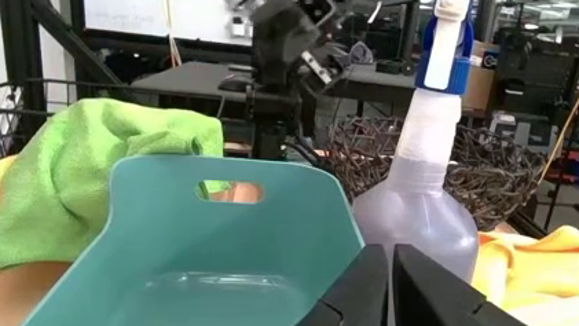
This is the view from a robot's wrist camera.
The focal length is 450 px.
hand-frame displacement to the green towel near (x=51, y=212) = Left by 27.3 centimeters, down by 10.0 centimeters and forward by 25.7 centimeters.
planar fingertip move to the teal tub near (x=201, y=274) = Left by 15.3 centimeters and down by 16.8 centimeters.
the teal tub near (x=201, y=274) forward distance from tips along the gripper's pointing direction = 26.9 centimeters.
